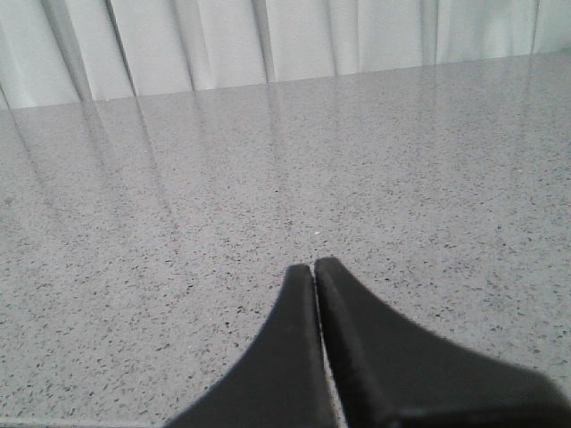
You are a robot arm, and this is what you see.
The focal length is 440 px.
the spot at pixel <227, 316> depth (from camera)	24.8 cm
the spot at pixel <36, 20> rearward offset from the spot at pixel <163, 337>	45.7 cm
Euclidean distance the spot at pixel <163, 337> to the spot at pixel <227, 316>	3.6 cm
